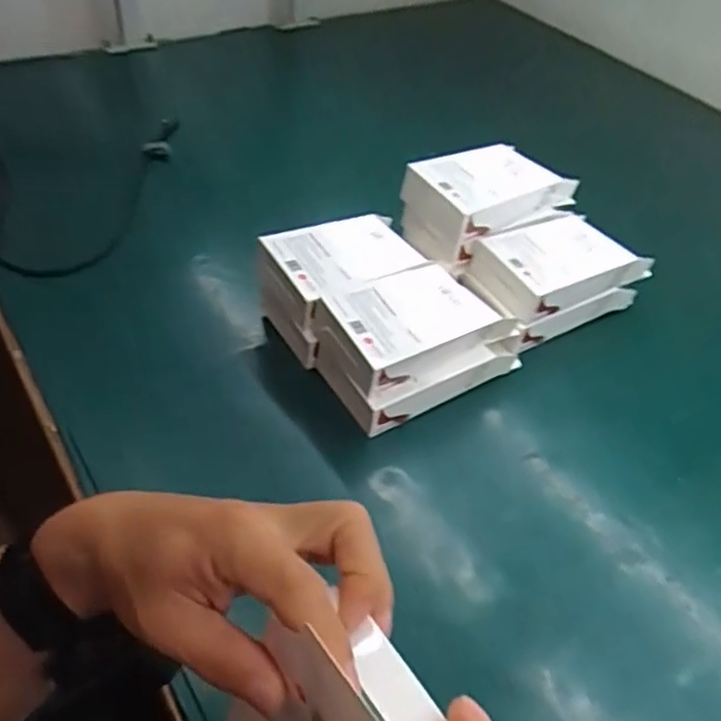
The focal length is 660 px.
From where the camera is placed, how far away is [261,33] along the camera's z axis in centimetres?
117.6

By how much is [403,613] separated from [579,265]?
15.13 inches

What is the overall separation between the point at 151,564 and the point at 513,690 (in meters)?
0.277

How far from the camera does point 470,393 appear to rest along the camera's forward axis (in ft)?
2.080

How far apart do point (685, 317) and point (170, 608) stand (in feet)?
2.918

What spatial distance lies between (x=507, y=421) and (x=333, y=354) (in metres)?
0.172

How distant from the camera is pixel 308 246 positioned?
2.051 feet

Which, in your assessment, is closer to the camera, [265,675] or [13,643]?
[265,675]

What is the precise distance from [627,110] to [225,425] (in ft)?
1.771

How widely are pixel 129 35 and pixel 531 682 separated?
1.183 m

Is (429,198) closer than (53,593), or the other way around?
(53,593)

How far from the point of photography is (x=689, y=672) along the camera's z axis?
46.1cm

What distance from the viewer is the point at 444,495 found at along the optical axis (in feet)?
1.761

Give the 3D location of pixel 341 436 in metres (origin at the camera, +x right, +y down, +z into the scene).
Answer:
(-0.018, 0.070, 0.603)

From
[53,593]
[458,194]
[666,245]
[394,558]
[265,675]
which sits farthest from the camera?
[666,245]

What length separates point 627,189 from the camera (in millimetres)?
808

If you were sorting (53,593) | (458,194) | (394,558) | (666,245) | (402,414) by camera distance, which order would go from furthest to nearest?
(666,245) → (458,194) → (402,414) → (394,558) → (53,593)

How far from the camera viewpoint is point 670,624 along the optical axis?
48.4 centimetres

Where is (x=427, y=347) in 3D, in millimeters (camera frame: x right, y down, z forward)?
(57, -11, 559)

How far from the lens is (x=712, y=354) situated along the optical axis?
986mm

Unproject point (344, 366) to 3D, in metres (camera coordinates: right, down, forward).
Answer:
(-0.014, 0.005, 0.583)

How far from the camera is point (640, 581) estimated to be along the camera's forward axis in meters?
0.504

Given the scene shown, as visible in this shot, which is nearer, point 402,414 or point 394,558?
point 394,558
